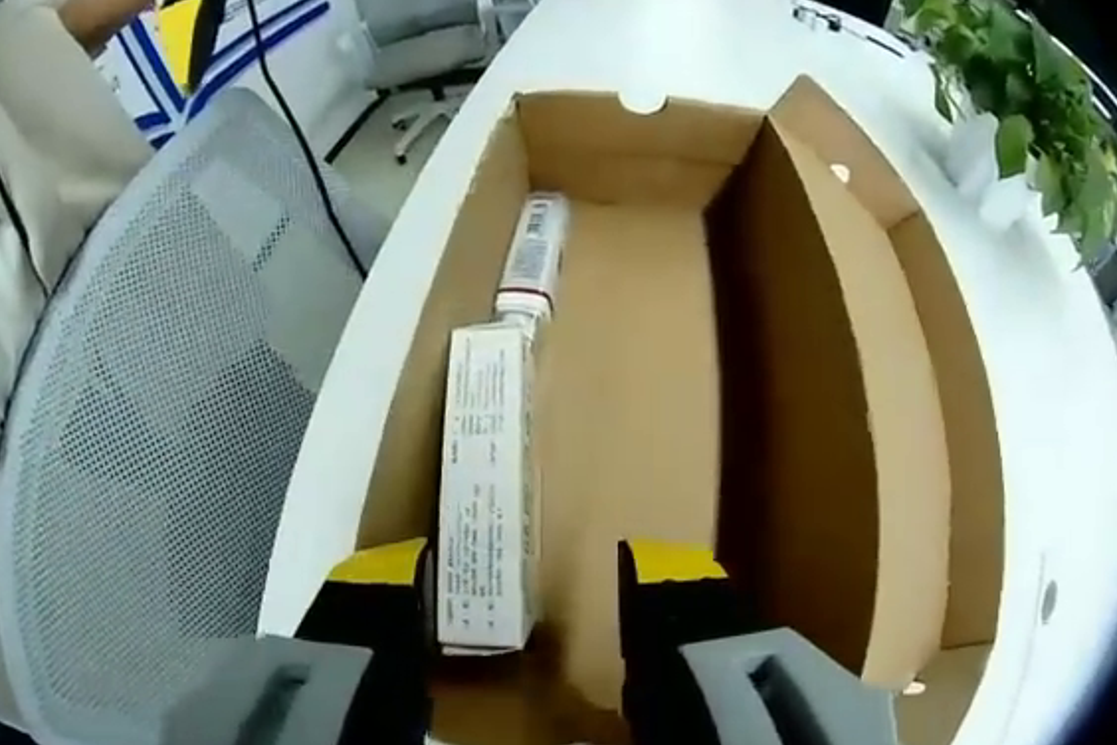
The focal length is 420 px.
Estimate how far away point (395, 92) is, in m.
1.966
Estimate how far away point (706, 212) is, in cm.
25.8
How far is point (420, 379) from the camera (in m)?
0.145
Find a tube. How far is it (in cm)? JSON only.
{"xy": [535, 248], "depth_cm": 22.3}
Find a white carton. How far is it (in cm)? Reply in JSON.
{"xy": [490, 488], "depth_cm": 13.3}
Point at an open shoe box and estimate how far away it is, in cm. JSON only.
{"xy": [680, 349], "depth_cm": 21.6}
